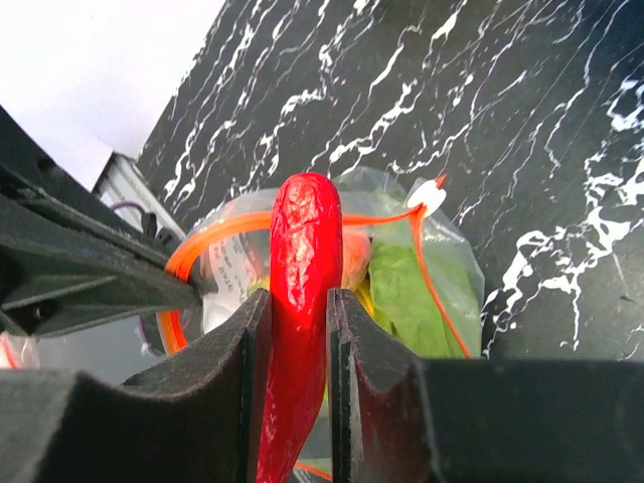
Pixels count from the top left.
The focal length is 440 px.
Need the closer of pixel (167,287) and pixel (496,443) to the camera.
Pixel (496,443).
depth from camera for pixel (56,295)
Around 0.181 m.
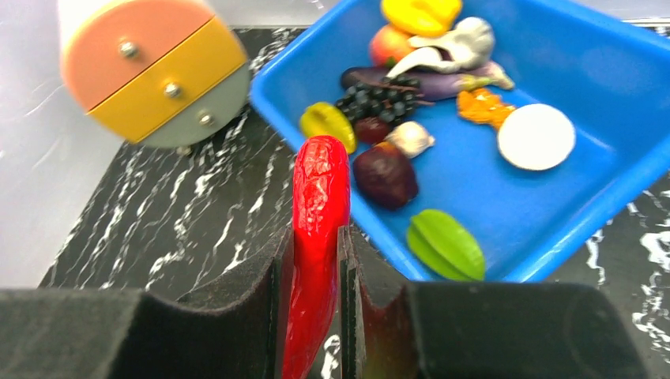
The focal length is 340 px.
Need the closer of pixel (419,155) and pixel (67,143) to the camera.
Pixel (419,155).
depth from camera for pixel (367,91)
Around 0.448 m.
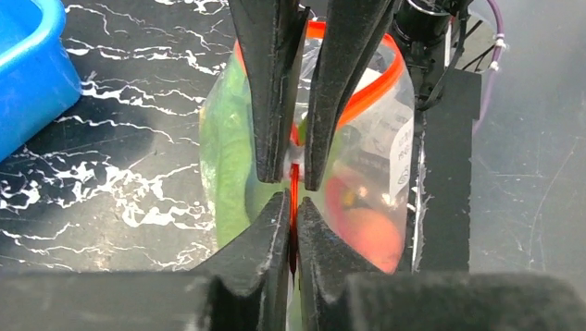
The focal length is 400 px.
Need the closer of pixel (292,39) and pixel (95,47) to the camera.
Pixel (292,39).
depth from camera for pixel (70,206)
Around 0.411 m.
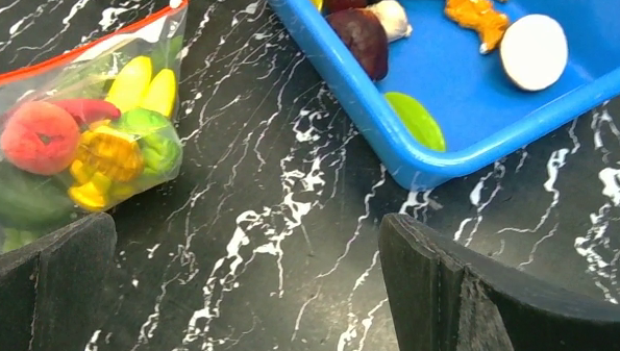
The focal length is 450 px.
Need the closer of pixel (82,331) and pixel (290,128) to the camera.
Pixel (82,331).
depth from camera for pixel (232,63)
Around 0.530 m.
